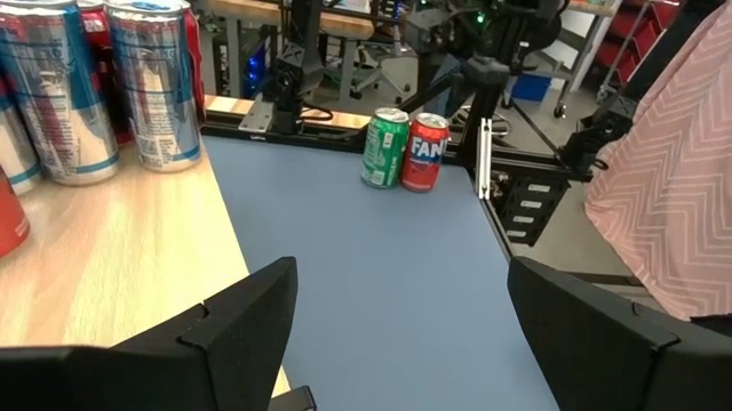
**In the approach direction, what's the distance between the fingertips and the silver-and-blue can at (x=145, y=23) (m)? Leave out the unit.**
0.184

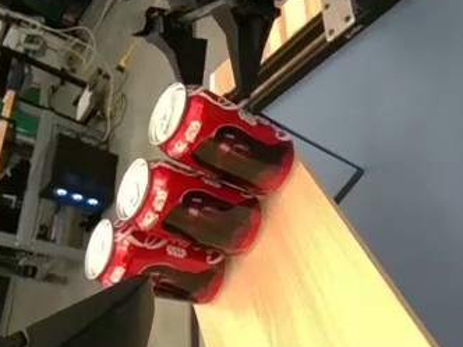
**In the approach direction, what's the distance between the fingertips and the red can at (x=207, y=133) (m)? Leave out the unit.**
0.264

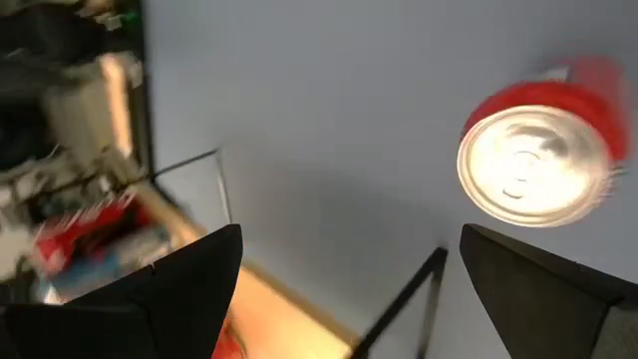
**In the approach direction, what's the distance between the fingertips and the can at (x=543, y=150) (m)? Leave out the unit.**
0.053

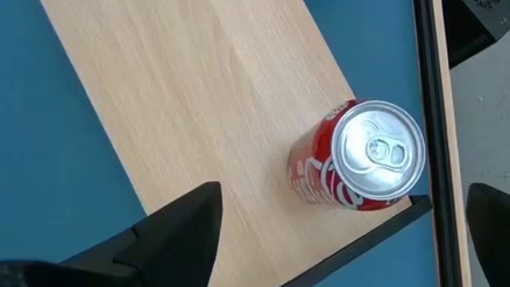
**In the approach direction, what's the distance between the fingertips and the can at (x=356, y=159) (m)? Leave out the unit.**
0.086

